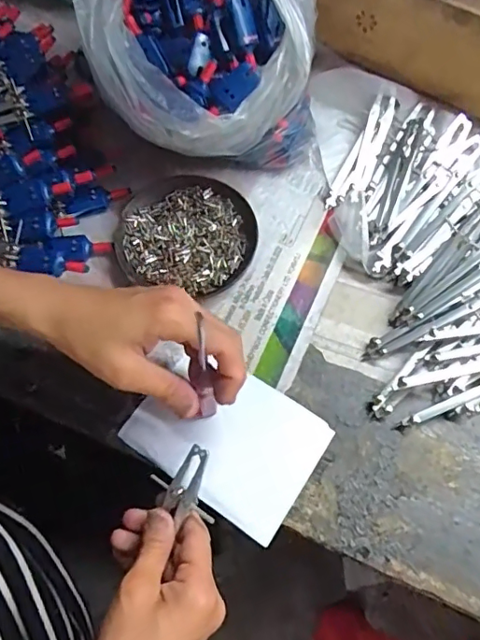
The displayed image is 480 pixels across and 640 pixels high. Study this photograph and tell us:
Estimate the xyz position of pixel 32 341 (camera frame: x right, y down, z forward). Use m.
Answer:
(-0.158, 0.015, 0.416)

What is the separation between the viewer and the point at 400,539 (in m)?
0.376

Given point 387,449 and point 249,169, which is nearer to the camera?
point 387,449

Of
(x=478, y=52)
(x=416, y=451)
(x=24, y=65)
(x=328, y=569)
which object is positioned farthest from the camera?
(x=328, y=569)

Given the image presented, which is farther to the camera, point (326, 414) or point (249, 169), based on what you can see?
point (249, 169)

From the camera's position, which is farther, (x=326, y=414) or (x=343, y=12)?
(x=343, y=12)

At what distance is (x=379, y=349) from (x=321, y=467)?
0.335 feet

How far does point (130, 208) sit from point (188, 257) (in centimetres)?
7.0

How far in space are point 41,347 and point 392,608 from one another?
0.793m

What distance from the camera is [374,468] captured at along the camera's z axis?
39.5 centimetres

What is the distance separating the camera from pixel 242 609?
3.003ft

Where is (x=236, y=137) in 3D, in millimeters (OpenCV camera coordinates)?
(-2, -146, 415)

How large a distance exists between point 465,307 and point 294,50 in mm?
242

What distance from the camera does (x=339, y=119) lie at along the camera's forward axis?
1.628 ft

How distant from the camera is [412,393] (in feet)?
1.329

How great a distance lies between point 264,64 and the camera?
40.2cm

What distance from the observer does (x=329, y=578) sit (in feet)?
2.945

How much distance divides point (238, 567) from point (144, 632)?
0.667 meters

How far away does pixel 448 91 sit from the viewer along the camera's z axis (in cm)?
49.0

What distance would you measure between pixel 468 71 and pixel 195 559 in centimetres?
45.9

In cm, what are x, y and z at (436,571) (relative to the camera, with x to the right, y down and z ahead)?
(13.6, 17.3, 36.8)

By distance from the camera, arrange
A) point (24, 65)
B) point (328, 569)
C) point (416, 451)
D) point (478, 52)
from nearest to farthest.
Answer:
point (416, 451), point (478, 52), point (24, 65), point (328, 569)

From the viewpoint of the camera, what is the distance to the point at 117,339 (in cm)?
31.7
